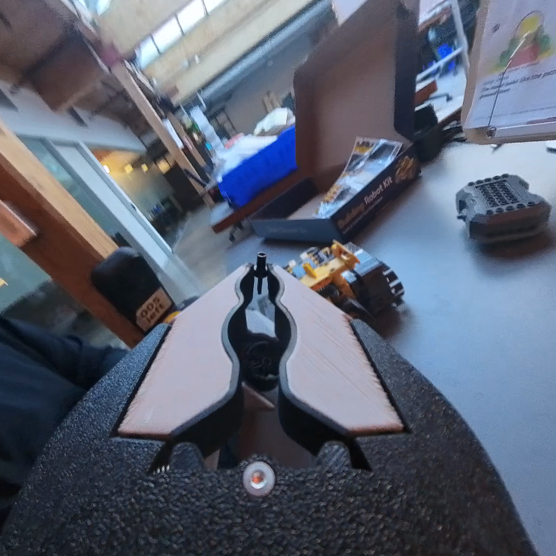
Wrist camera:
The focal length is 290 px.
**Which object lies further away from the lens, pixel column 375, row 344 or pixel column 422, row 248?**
Pixel column 422, row 248

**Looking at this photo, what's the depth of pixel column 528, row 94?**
34.7 cm

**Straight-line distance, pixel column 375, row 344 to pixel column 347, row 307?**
21.3 cm

